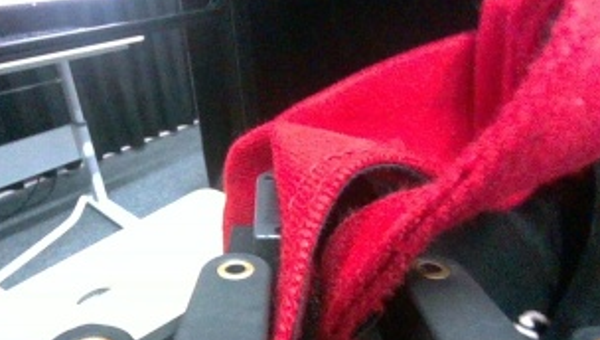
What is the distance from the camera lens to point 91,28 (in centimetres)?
112.1

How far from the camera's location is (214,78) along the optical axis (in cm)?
150.8

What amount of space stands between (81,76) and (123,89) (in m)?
0.239

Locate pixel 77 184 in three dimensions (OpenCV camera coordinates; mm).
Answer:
(-1103, 73, 2046)

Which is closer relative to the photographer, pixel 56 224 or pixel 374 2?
pixel 374 2

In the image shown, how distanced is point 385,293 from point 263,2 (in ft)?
4.954

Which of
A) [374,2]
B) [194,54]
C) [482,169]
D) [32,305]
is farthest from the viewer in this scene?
[194,54]

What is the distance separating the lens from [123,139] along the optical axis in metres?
2.352

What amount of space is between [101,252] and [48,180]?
1.791 metres

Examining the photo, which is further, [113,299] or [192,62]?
[192,62]

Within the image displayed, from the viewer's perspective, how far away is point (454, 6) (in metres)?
1.108

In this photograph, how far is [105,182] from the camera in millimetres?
2048

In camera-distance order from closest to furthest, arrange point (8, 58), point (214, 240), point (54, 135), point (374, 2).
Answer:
1. point (214, 240)
2. point (8, 58)
3. point (374, 2)
4. point (54, 135)

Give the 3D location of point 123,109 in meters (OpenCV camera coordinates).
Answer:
(-0.971, -0.330, 2.299)

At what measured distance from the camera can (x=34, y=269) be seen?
4.755 ft

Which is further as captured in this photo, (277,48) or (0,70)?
(277,48)

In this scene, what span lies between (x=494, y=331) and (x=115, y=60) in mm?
2415

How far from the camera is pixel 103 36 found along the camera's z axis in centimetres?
115.4

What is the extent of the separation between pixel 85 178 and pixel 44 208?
0.940 ft

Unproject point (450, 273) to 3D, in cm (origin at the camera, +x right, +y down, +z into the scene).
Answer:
(2.7, 1.8, 7.7)

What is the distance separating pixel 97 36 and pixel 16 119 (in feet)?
3.322

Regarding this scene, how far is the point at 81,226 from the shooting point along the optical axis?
67.28 inches

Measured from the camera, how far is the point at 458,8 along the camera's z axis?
43.40 inches
